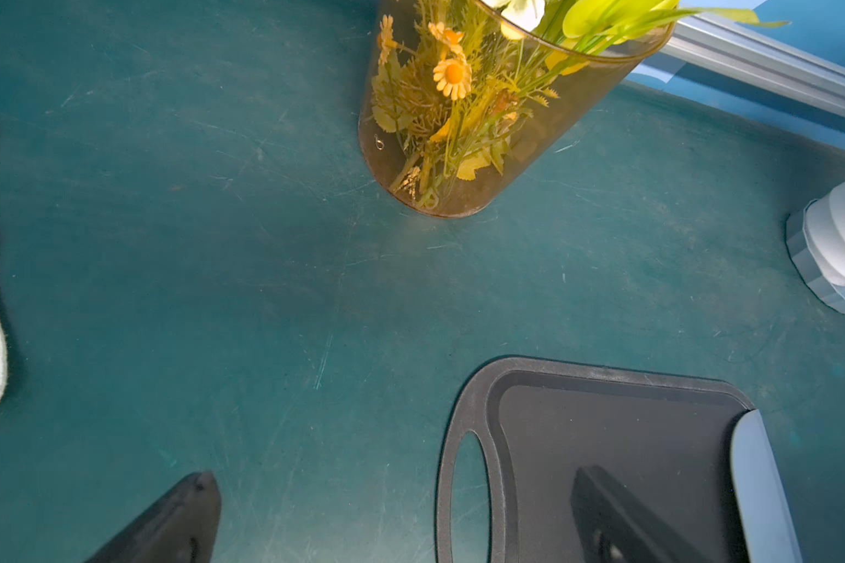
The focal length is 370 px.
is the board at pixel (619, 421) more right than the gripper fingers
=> Yes
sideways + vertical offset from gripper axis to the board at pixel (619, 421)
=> The in-plane displacement from the gripper axis to the board at pixel (619, 421) amounts to 17.7 centimeters to the right and 15.4 centimeters down.
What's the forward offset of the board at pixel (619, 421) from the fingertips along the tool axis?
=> The approach depth from the fingertips to the board at pixel (619, 421) is about 14.4 centimeters.
